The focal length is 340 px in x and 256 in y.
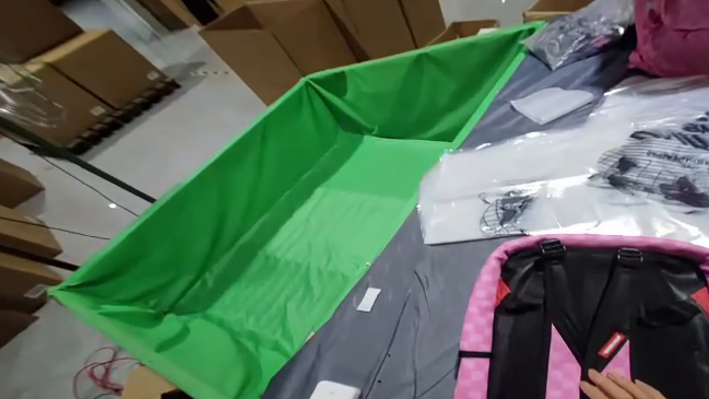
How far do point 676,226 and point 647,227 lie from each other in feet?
0.148

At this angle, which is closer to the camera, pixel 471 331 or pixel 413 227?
pixel 471 331

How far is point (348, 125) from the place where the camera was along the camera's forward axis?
233.1 cm

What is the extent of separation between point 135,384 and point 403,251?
1.185 metres

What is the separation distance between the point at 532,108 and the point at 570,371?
814 millimetres

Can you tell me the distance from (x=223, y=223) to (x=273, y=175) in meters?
0.433

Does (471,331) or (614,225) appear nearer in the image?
(471,331)

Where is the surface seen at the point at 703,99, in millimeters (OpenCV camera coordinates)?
(740, -305, 653)

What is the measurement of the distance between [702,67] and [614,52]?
0.846 feet

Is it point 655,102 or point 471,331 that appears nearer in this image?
point 471,331

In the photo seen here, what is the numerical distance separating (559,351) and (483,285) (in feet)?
0.505

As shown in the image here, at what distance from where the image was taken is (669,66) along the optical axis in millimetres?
743

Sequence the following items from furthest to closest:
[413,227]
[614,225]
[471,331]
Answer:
[413,227]
[614,225]
[471,331]

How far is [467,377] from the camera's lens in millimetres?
366

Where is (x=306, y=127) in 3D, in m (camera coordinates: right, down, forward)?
(-0.226, -0.503, 2.265)

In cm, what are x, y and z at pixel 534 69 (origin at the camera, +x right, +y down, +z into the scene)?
(50.5, -48.4, 100.4)

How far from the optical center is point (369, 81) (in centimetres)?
193.0

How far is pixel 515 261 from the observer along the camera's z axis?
460 mm

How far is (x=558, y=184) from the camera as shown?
2.109ft

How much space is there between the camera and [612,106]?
2.499ft

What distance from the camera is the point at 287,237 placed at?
1.905 m

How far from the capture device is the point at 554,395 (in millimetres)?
323

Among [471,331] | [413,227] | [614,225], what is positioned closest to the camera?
[471,331]
